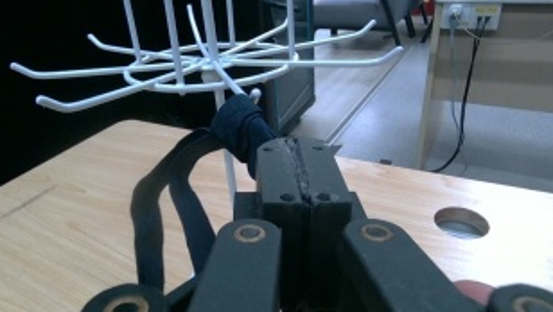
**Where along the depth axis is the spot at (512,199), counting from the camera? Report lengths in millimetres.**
423 mm

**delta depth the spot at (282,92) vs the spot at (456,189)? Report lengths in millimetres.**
1338 mm

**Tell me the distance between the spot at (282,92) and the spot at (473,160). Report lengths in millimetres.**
868 mm

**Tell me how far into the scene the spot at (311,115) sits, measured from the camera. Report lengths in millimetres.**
2198 mm

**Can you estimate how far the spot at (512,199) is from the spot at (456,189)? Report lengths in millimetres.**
54 mm

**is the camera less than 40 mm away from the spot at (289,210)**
Nope

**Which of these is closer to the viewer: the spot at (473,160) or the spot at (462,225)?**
The spot at (462,225)

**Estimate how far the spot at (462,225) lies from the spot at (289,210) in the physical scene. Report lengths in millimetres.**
367 mm

